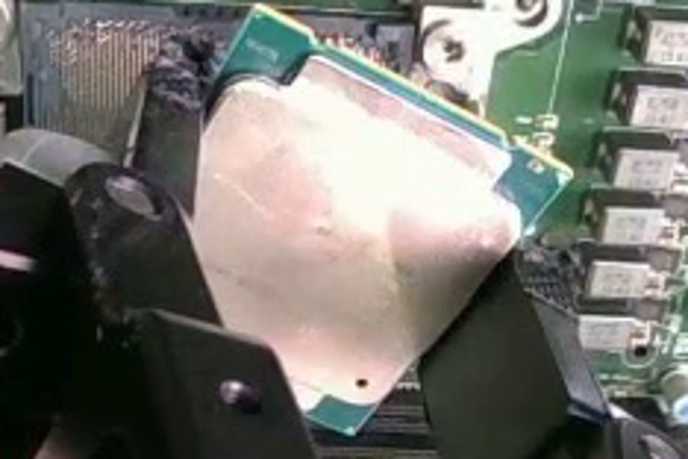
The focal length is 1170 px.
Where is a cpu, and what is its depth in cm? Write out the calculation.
Location: (351, 242)
Opposite edges: (199, 161), (463, 305)
Size in the image = sqrt((463 - 199)^2 + (305 - 161)^2) = 301 px
Actual size ≈ 3.9 cm
Depth = focal length * actual size / size in the image = 1170 * 3.9 / 301 = 15.2 cm
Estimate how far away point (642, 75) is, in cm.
17.9
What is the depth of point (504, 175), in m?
0.15
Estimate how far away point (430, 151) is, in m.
0.14
